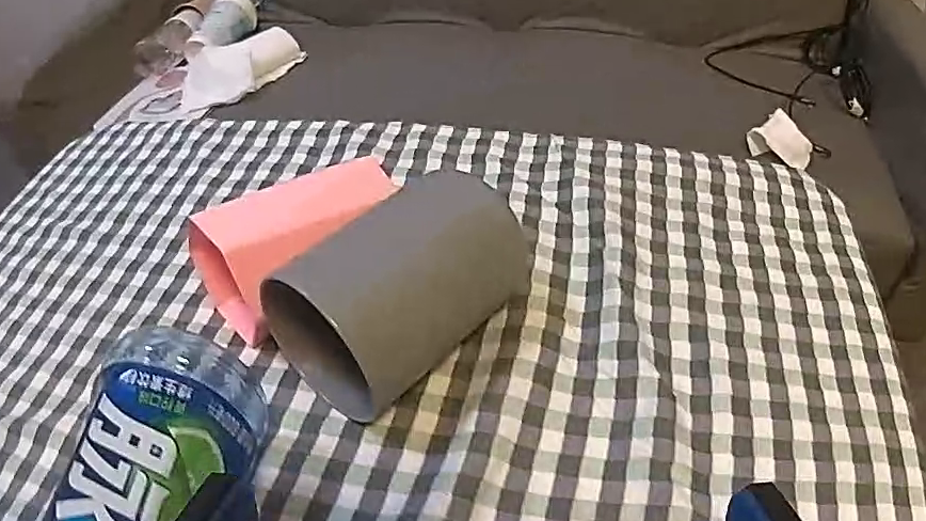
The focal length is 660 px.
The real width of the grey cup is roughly 0.065 m.
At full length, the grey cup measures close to 0.118 m.
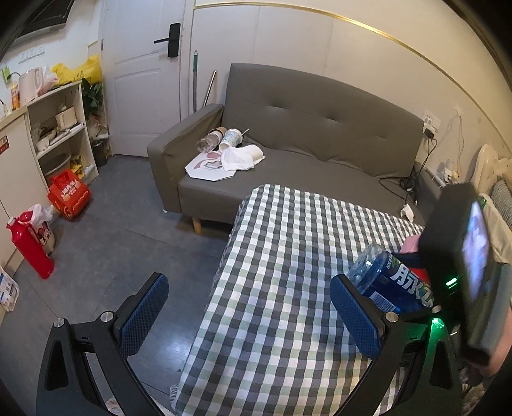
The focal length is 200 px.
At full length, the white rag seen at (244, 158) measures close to 0.196 m.
